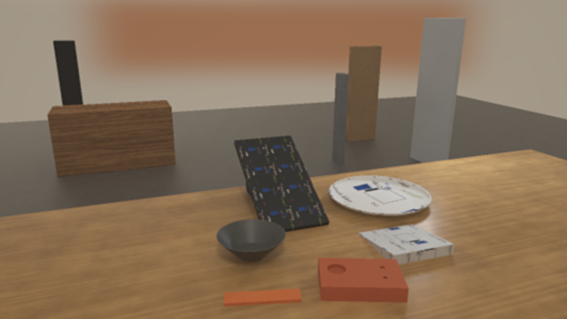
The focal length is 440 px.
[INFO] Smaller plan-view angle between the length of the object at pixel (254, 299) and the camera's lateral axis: 6°
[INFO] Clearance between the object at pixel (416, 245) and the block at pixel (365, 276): 0.8 in
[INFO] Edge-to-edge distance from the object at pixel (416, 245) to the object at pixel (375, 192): 1.0 in
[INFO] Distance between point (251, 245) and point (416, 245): 11.7 in
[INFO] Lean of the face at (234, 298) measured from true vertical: 89°
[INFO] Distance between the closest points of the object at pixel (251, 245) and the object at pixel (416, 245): 6.5 in
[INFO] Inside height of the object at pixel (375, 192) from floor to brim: 0.6 in
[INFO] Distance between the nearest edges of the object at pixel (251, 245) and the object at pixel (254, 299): 2.6 in
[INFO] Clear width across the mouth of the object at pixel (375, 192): 8.9 in
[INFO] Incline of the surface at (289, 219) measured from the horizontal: 30°
